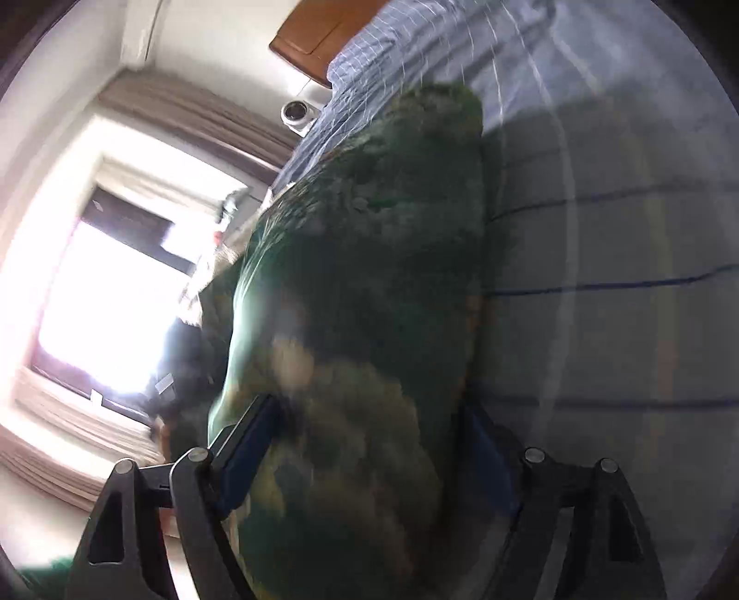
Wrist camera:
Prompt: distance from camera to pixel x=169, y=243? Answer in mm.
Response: Roughly 1997 millimeters.

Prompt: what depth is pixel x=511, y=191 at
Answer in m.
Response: Roughly 0.126 meters.

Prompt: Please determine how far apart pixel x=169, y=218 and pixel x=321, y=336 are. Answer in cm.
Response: Roughly 269.3 centimeters.

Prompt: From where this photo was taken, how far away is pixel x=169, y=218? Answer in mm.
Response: Roughly 1950 millimeters.

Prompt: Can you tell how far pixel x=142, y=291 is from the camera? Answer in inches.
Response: Roughly 75.5 inches.

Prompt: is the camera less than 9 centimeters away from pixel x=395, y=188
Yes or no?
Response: No.

